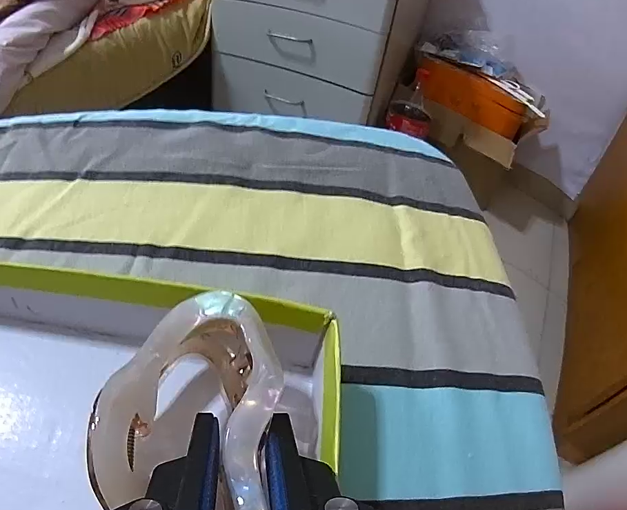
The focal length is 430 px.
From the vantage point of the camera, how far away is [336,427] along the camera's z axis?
0.106 meters

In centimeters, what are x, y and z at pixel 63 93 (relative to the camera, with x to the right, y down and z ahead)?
(-41.2, -30.0, 60.8)

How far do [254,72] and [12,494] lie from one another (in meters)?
0.925

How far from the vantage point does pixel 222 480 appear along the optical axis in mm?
93

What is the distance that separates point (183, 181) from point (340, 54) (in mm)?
689

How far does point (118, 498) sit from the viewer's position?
3.45 inches

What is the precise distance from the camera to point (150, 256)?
174 mm

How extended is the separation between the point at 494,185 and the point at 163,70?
2.742 feet

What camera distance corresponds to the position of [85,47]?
619 millimetres

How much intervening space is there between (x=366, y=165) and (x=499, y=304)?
10.8 cm

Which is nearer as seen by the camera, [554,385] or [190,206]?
[190,206]

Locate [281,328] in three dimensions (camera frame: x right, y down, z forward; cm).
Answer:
(-1.0, 2.3, 13.4)

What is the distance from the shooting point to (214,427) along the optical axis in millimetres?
101

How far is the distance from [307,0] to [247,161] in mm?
668

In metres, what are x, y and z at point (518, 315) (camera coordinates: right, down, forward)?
(0.102, 0.026, 0.192)

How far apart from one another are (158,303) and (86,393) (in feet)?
0.138

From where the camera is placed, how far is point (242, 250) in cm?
18.5

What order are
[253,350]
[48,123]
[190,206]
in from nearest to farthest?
[253,350]
[190,206]
[48,123]

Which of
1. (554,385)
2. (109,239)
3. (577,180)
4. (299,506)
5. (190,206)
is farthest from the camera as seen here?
(577,180)

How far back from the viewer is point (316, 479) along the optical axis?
0.281ft

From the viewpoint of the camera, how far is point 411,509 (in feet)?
0.404

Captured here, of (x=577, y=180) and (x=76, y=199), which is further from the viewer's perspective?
(x=577, y=180)

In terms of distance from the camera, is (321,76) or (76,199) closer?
(76,199)
